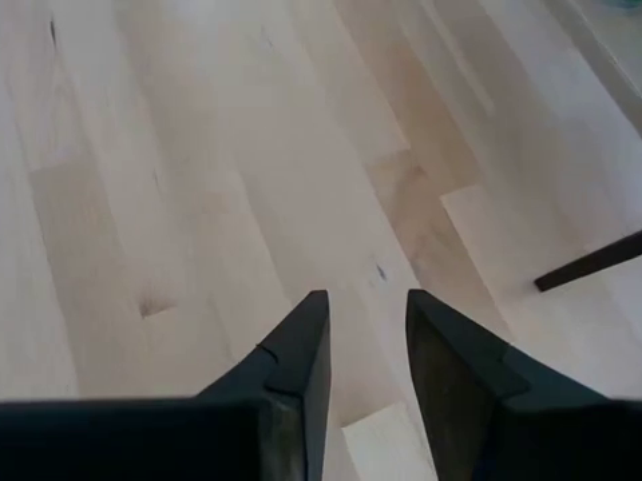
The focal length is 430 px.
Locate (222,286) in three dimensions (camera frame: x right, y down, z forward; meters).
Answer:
(-0.068, 0.032, 0.303)

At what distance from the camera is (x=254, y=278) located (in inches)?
12.12

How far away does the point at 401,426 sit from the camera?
0.287 metres

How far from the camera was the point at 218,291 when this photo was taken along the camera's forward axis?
0.302 meters

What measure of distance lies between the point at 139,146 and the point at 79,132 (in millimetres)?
46

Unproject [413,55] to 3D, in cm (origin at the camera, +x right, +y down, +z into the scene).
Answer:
(8.5, -17.0, 39.6)

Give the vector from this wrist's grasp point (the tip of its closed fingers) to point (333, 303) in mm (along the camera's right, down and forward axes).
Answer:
(-2, 26, 200)

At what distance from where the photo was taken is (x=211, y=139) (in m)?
0.341

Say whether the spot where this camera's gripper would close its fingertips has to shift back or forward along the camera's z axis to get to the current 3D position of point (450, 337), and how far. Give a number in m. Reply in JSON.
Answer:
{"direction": "back", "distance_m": 0.031}

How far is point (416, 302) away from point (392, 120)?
11.64 inches

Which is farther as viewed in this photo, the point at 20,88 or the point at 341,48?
the point at 341,48

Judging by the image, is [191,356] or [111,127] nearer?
[191,356]

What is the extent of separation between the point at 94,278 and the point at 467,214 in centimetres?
28.1

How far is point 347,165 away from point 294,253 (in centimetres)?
8.6

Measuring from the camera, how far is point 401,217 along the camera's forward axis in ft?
1.113

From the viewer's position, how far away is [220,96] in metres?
0.354

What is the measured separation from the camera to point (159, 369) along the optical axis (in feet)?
0.919

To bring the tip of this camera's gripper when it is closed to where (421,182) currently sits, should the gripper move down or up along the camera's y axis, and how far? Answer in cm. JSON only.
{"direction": "up", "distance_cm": 6.6}

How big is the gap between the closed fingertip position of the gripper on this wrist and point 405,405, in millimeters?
210

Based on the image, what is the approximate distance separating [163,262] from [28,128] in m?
0.149

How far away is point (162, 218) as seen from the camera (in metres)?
0.314

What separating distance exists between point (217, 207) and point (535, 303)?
0.828 feet

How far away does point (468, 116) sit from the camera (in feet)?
1.246

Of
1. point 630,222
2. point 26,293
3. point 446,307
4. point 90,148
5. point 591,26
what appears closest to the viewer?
point 446,307

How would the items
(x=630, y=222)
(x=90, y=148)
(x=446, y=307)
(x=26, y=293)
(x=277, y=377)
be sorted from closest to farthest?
(x=277, y=377), (x=446, y=307), (x=26, y=293), (x=90, y=148), (x=630, y=222)

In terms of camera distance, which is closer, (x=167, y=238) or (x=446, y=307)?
(x=446, y=307)

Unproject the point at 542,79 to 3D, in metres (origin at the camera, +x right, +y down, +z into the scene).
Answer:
(0.210, -0.153, 0.406)
